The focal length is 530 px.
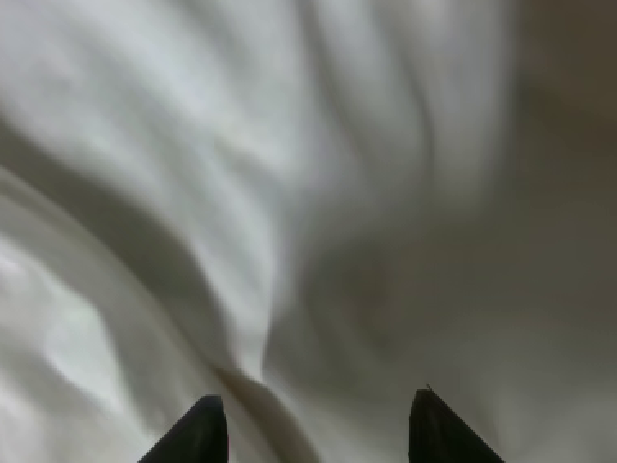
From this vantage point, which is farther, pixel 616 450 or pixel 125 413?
pixel 616 450

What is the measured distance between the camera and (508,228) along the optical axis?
0.128 metres

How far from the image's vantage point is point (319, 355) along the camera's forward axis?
0.127m

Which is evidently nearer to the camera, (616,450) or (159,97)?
(159,97)

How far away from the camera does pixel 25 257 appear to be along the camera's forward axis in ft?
0.336

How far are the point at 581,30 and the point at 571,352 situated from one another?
0.080m

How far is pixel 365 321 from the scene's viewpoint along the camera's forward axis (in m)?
0.127

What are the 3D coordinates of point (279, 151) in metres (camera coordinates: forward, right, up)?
(0.117, -0.006, 0.017)

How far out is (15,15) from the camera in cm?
10.6

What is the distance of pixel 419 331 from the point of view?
129mm

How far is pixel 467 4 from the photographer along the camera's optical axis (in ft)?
0.383

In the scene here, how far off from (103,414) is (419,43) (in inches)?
4.15

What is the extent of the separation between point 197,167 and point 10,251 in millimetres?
40

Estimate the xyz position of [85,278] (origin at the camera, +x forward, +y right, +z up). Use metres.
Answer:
(0.105, -0.044, -0.009)

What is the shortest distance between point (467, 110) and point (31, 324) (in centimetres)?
10.3

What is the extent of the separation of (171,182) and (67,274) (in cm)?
2.8

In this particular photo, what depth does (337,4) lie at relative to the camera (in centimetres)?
11.4

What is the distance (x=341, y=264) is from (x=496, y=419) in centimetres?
6.0

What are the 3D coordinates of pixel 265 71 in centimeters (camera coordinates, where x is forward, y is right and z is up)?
(11.4, -0.9, 3.4)

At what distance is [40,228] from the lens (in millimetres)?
104
